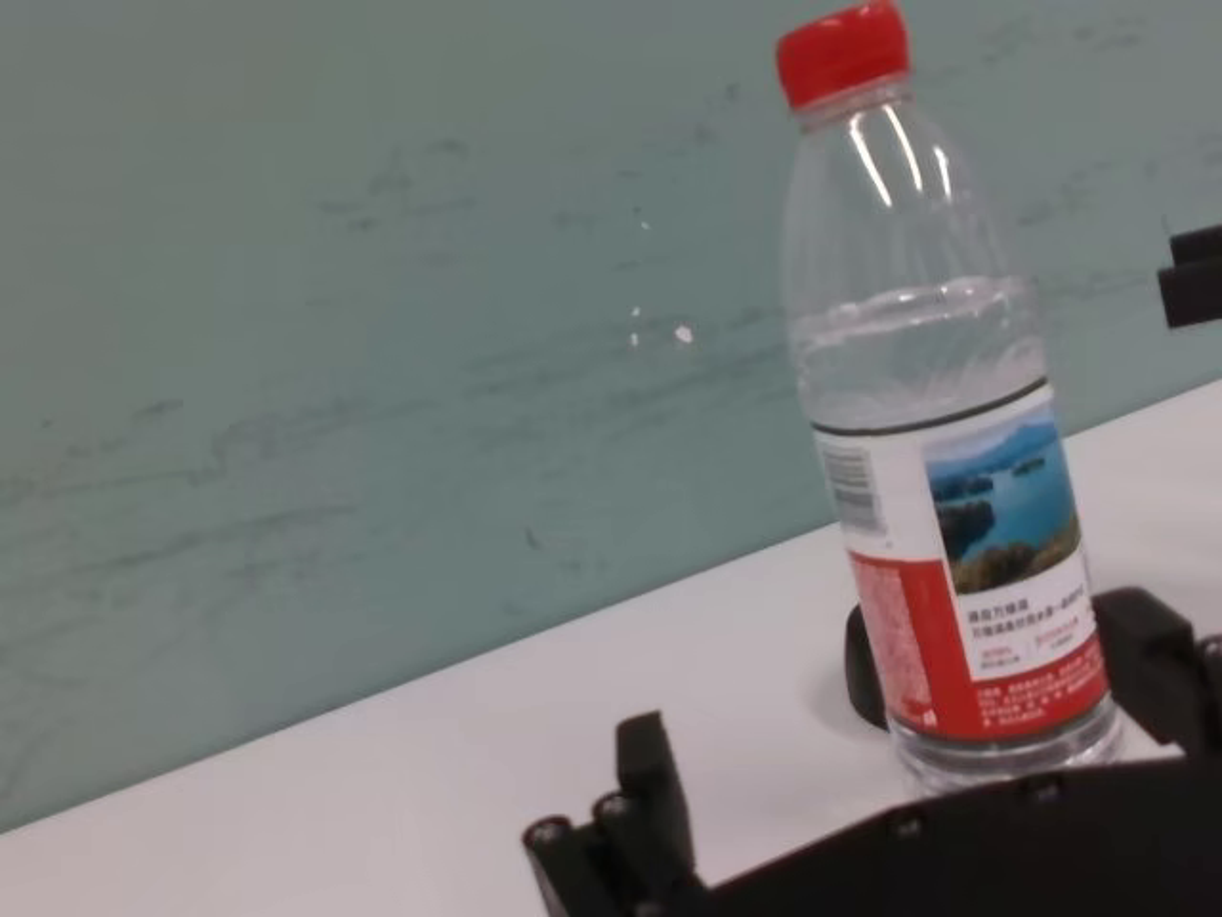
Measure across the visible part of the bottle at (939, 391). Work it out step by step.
Physical size ≈ 6.0 cm
Opposite edges: (809, 420), (1045, 368)
Size in the image = sqrt((1045 - 809)^2 + (420 - 368)^2) = 242 px
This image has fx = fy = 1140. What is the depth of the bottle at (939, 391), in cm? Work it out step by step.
Depth = focal length * physical size / size in the image = 1140 * 6.0 / 242 = 28.3 cm
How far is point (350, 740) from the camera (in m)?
0.518
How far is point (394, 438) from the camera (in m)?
0.548
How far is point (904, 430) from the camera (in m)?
0.287
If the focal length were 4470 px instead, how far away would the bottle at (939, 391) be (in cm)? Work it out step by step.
Depth = focal length * physical size / size in the image = 4470 * 6.0 / 242 = 110.8 cm
